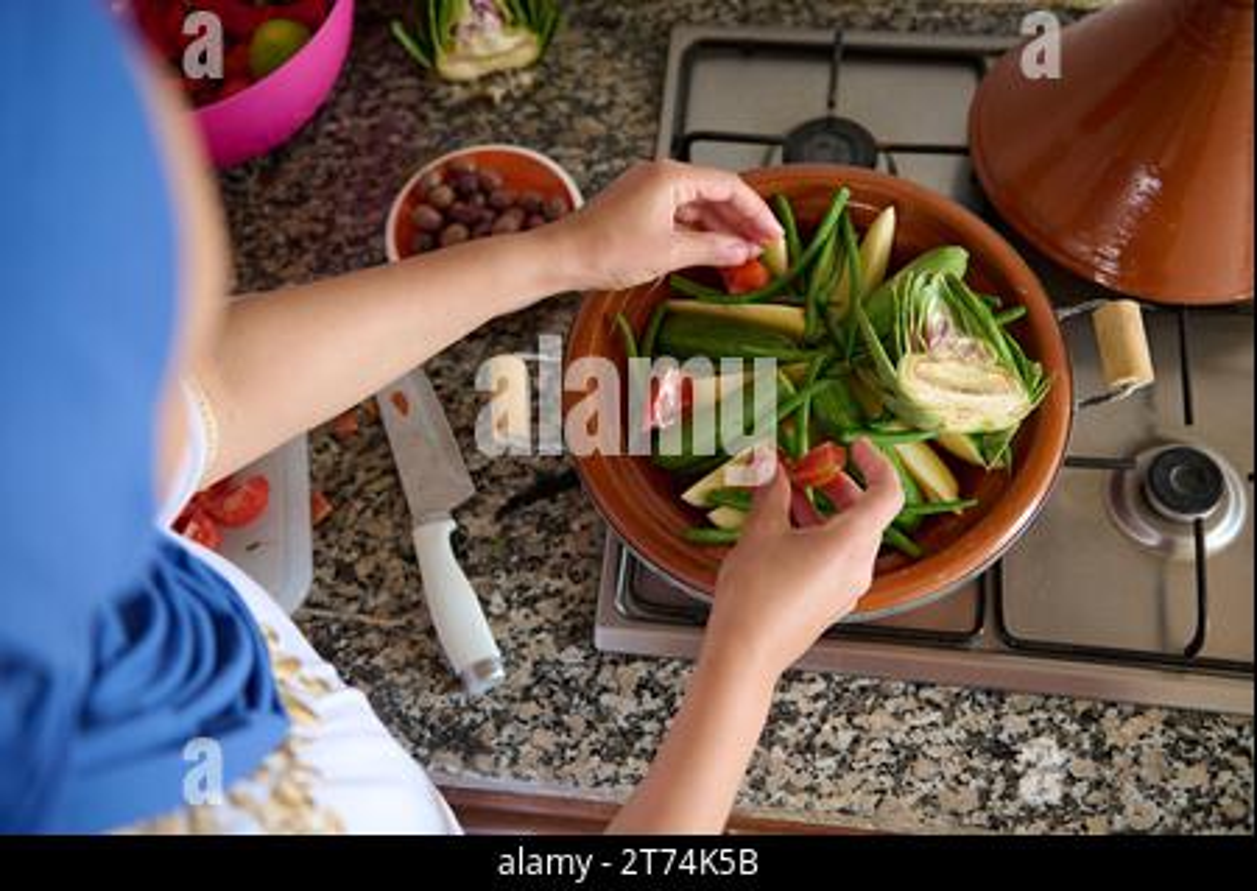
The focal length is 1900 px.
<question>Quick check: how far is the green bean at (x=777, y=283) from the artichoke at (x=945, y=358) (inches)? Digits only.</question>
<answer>4.6</answer>
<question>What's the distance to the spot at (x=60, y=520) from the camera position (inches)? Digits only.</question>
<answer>26.2</answer>
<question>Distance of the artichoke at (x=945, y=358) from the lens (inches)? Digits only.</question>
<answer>39.0</answer>
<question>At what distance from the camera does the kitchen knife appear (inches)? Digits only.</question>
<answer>43.0</answer>
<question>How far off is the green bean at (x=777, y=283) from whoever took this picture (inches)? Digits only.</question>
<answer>41.8</answer>
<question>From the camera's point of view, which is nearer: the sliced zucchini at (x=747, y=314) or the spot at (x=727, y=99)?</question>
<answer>sliced zucchini at (x=747, y=314)</answer>
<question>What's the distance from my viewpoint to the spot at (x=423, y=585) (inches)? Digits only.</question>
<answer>42.7</answer>
